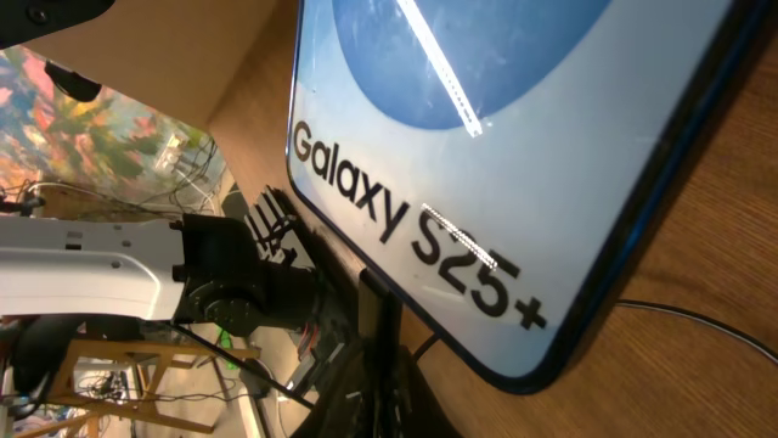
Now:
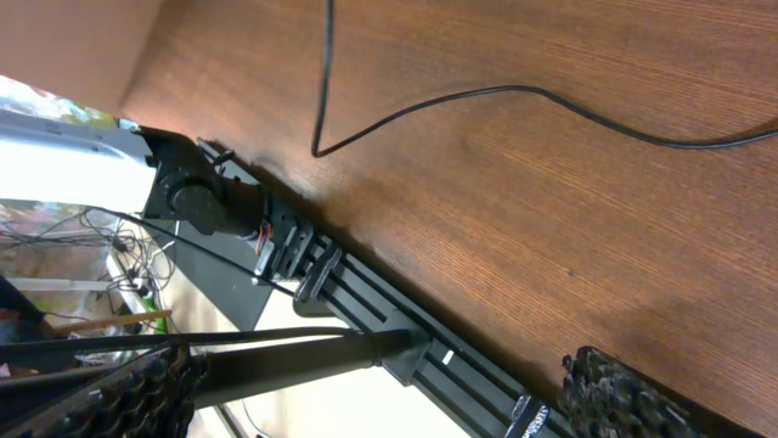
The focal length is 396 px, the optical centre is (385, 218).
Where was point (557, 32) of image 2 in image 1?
[757, 192]
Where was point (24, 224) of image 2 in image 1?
[126, 191]
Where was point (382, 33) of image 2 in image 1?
hidden
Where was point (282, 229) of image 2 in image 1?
[328, 341]
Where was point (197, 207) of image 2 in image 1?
[232, 316]
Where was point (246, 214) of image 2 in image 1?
[292, 308]
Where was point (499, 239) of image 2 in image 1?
out of view
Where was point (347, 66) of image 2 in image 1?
hidden
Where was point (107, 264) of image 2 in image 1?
hidden
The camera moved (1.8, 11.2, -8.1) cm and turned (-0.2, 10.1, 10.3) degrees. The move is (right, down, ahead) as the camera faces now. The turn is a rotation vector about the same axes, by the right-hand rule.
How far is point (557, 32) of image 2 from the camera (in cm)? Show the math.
In image 1: (757, 192)
Lens distortion: small
Corrected for the turn = (757, 192) rotated by (0.2, -10.1, -10.3) degrees = (635, 142)
Disparity in y = 142 - 32 = 110 px
Pixels from centre = 142 - 218 = -76 px
Depth = (focal length * move down - pixels from centre * move ahead) / disparity = (396 * 11.2 - (-76) * (-8.1)) / 110 = (4435.2 - 615.6) / 110 = 3819.6 / 110 = 34.7 cm
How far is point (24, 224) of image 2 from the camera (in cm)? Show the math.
In image 1: (126, 191)
Lens distortion: small
Corrected for the turn = (126, 191) rotated by (0.2, -10.1, -10.3) degrees = (11, 246)
Disparity in y = 246 - 224 = 22 px
Pixels from centre = 246 - 218 = 28 px
Depth = (focal length * move down - pixels from centre * move ahead) / disparity = (396 * 11.2 - 28 * (-8.1)) / 22 = (4435.2 - (-226.8)) / 22 = 4662 / 22 = 211.9 cm
